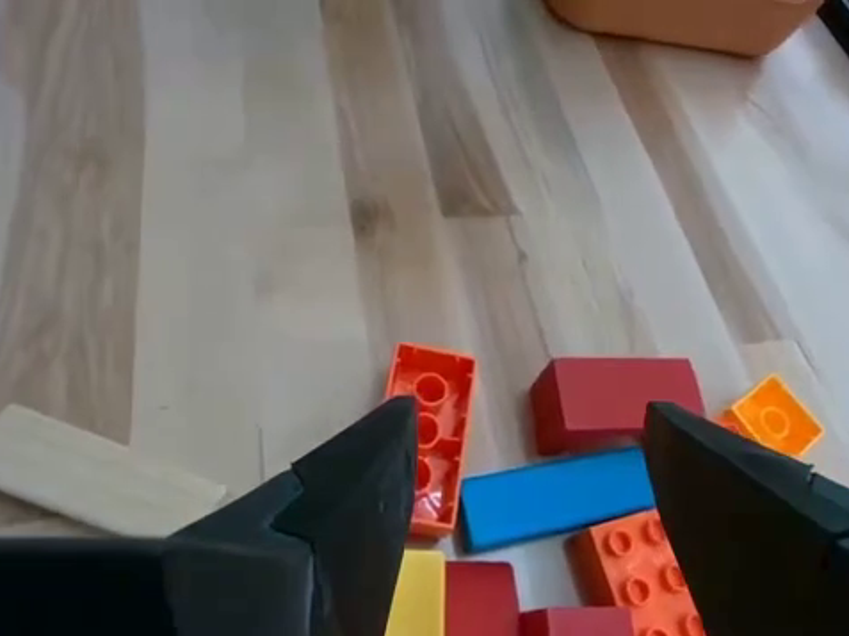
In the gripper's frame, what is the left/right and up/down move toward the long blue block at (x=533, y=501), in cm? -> Right by 0.7cm, down by 7.6cm.
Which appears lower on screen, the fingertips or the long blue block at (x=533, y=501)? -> The long blue block at (x=533, y=501).
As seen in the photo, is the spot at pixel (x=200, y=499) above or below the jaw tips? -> Below.
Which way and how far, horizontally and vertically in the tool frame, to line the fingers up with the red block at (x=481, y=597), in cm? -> Left by 1.1cm, down by 9.4cm.
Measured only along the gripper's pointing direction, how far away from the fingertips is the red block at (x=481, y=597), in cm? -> Around 5.0cm.
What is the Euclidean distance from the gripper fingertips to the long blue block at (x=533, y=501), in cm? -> Around 10.7cm.
